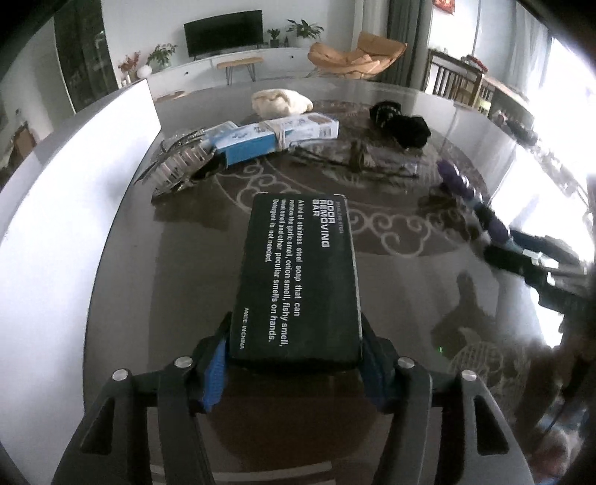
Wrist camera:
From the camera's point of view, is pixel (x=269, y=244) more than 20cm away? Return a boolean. False
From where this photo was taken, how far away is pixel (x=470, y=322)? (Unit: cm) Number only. 12.7
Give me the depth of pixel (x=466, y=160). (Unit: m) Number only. 0.247
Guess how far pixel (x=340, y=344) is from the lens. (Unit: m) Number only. 0.089
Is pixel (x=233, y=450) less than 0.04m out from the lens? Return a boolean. False
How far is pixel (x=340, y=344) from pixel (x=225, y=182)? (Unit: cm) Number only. 17.7
